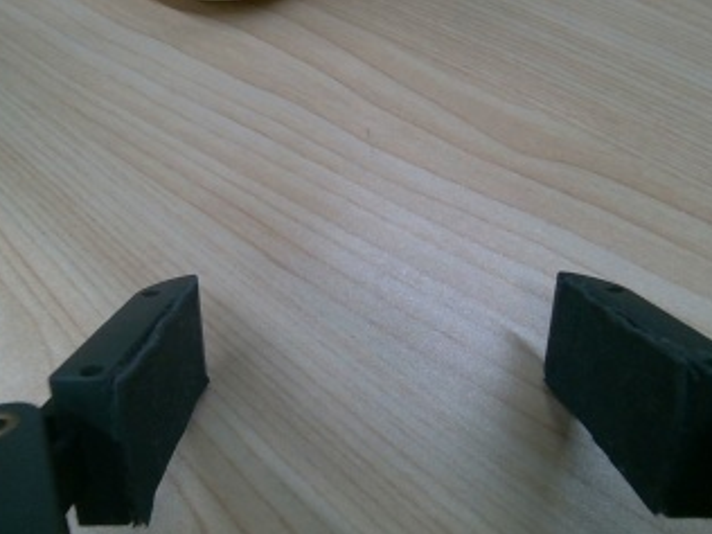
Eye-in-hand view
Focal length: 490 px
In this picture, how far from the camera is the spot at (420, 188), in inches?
The camera is 5.2 in from the spot at (420, 188).
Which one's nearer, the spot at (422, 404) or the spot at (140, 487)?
The spot at (140, 487), I think.
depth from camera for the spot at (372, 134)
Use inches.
5.6 in or so.
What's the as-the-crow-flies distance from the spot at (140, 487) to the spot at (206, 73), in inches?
The distance is about 5.0 in.
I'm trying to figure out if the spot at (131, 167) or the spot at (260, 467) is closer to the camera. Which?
Looks like the spot at (260, 467).
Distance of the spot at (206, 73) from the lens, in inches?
Depth: 5.9 in.
